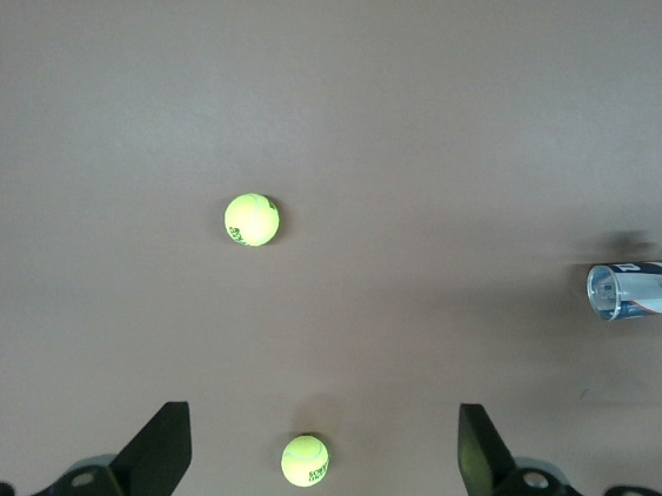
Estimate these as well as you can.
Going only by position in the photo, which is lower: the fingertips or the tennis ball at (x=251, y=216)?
In the photo, the fingertips appear lower than the tennis ball at (x=251, y=216).
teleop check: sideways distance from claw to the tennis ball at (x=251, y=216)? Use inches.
Should be 4.6 in left.
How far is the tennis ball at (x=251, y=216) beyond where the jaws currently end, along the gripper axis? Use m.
About 0.408 m, forward only.
